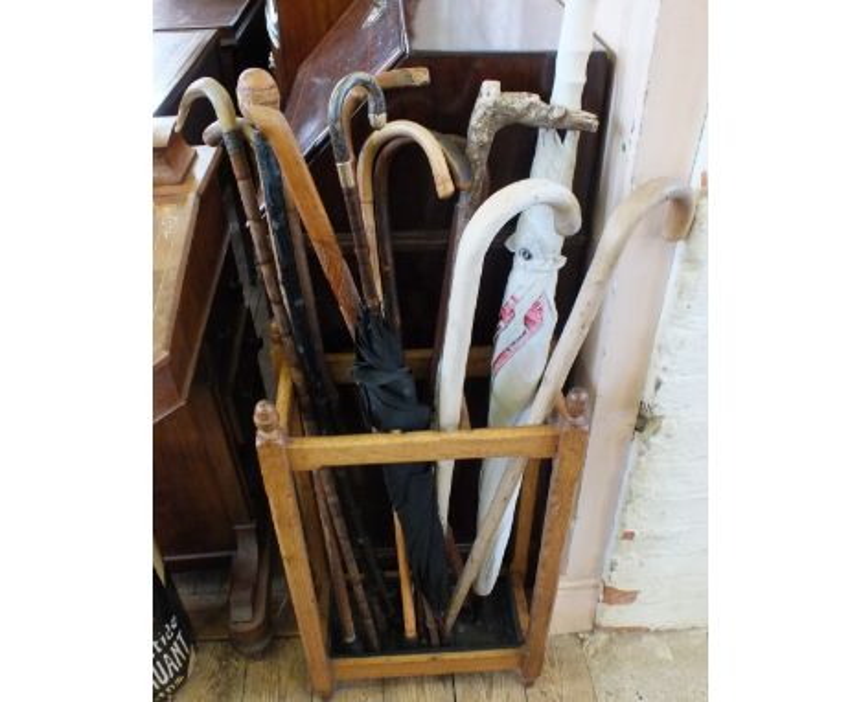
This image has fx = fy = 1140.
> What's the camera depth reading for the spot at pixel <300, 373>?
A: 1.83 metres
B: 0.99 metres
A
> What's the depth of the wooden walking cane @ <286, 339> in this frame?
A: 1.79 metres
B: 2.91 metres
A
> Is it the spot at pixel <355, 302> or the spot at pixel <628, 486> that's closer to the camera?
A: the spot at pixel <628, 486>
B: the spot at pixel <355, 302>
B
